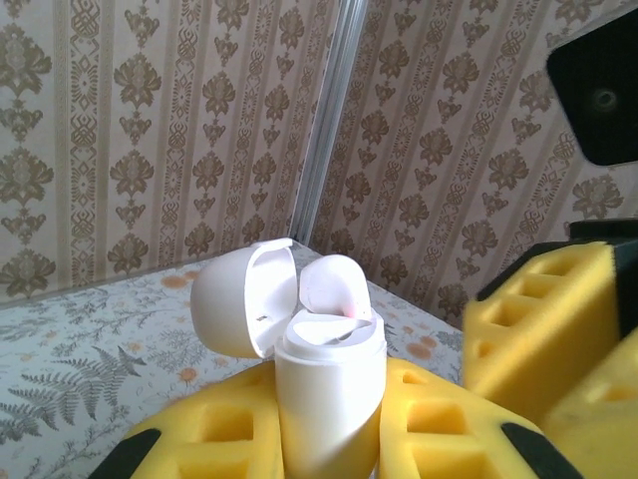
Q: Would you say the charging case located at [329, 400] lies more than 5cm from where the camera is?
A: Yes.
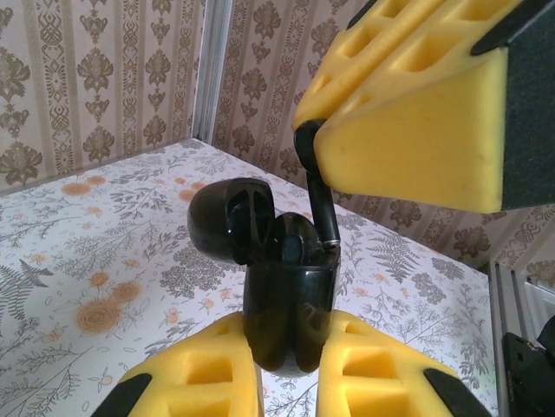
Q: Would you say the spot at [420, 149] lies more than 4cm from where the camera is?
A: Yes.
